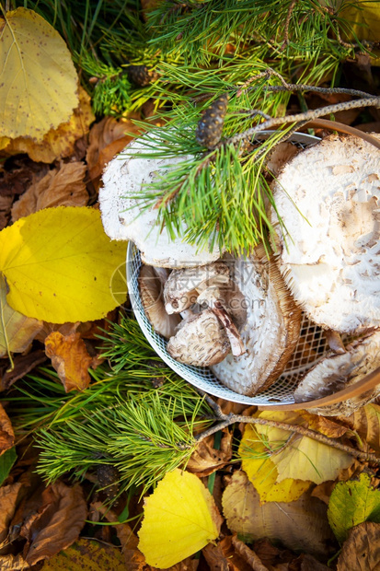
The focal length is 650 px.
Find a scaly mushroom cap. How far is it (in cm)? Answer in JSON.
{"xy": [261, 327], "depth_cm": 54.2}
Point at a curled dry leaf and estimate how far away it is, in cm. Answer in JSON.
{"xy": [277, 518], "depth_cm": 62.4}
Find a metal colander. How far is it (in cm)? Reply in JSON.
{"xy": [202, 374], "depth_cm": 61.2}
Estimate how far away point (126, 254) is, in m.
0.602
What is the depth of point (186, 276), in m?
0.543
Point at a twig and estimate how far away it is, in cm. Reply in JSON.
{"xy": [316, 89], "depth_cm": 49.8}
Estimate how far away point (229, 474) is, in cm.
64.3
